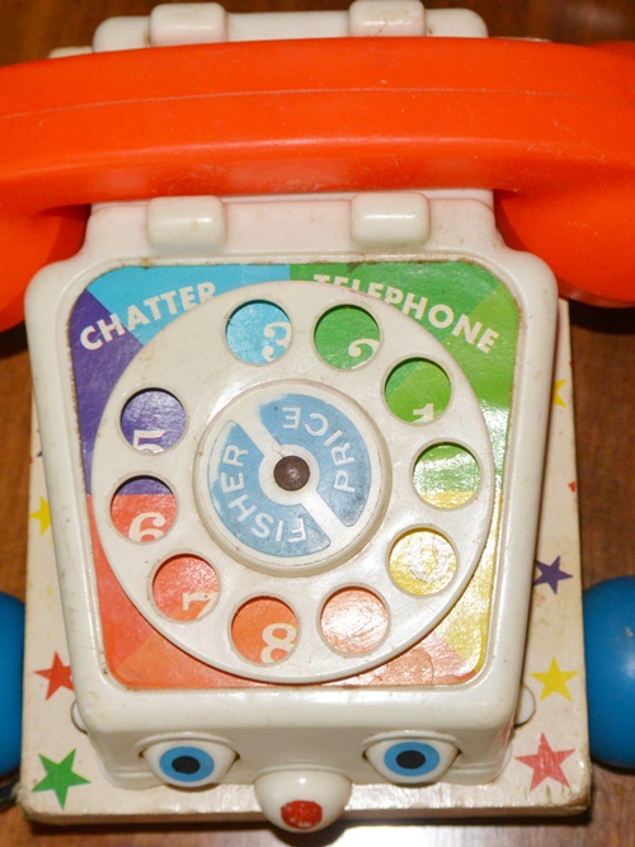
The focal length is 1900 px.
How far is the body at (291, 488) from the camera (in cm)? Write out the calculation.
Edges: (291, 194), (291, 770)
Physical span ≈ 10.9 cm
Span in the image = 770 - 194 = 576 px
Depth = focal length · physical span / span in the image = 1900 · 10.9 / 576 = 36.0 cm
